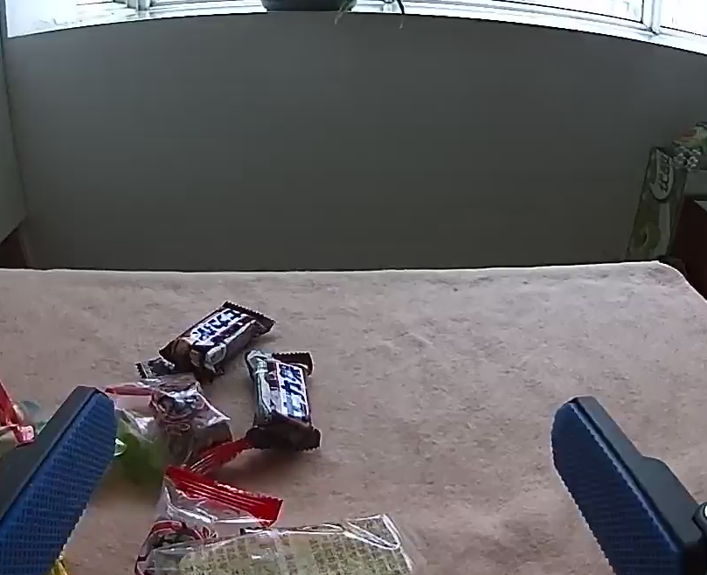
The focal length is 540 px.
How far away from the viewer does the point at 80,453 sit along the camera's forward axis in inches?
3.50

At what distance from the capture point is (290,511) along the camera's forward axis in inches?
9.32

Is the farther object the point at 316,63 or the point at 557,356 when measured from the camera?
the point at 316,63

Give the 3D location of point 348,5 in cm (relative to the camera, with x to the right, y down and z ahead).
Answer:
(-0.4, -40.8, 70.7)

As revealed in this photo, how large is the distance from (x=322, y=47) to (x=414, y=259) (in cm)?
37.6

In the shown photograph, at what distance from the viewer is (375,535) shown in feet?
0.574

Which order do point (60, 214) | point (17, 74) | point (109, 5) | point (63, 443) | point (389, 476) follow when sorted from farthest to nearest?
1. point (109, 5)
2. point (60, 214)
3. point (17, 74)
4. point (389, 476)
5. point (63, 443)

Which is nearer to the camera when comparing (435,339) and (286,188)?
(435,339)

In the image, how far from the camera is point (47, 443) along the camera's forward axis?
0.082 metres

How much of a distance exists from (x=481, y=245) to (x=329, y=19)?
1.461 feet

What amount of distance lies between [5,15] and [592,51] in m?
0.936

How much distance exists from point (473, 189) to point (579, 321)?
1.666 ft

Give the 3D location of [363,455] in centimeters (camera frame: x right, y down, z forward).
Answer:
(0.5, 8.7, 26.9)

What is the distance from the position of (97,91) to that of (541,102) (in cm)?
69.1

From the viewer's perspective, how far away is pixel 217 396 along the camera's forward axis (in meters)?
0.303

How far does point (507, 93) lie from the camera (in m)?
0.766

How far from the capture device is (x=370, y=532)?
0.175 meters

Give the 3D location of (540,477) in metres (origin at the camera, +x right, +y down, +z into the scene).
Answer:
(0.096, 0.099, 0.254)

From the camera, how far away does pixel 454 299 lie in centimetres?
39.5

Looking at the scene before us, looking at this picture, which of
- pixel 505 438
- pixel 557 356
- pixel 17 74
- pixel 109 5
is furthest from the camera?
pixel 109 5

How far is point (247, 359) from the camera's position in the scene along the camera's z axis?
314mm

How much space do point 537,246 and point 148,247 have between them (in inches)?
26.32

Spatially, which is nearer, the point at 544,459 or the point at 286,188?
the point at 544,459
